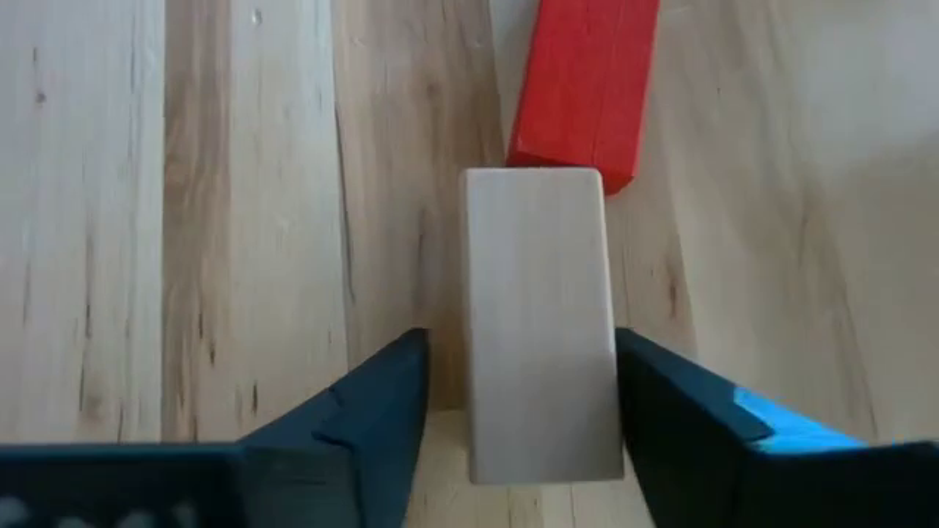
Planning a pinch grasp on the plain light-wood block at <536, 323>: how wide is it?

About 2.9 cm.

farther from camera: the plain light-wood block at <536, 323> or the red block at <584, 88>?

The red block.

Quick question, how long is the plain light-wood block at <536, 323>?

About 6.2 cm.

